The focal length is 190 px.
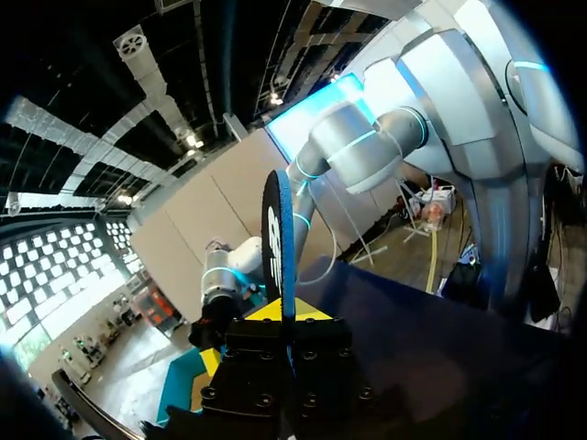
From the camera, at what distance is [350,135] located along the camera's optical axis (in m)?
0.308

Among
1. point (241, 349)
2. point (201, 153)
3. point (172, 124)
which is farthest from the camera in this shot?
point (201, 153)

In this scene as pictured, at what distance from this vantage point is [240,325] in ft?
0.261

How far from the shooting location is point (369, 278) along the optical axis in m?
0.693

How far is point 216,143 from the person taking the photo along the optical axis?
6755 mm

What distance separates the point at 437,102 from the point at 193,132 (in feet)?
24.371

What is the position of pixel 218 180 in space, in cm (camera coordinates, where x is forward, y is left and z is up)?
(202.4, 81.8, 49.8)

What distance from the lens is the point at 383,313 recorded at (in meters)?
0.500

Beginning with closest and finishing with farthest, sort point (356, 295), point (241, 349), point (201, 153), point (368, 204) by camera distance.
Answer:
point (241, 349), point (356, 295), point (368, 204), point (201, 153)

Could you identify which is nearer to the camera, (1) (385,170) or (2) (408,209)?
(1) (385,170)

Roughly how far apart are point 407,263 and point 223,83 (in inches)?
244.48

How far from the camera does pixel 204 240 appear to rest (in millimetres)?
2139

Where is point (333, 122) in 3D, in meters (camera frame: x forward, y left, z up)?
(0.308, -0.074, 0.183)

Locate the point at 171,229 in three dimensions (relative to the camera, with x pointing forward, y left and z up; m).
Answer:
(2.087, 1.491, -0.062)

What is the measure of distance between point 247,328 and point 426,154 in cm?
58.9

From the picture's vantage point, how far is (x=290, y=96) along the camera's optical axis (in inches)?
258.60

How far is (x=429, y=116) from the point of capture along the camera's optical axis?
0.331 m

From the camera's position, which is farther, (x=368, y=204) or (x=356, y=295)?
(x=368, y=204)

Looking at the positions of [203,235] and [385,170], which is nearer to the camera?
[385,170]

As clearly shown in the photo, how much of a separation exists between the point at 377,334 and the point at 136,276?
4.338m

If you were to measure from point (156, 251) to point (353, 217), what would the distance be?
2.644 m

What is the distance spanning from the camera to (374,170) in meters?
0.321

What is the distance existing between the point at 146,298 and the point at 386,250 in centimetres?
438.3
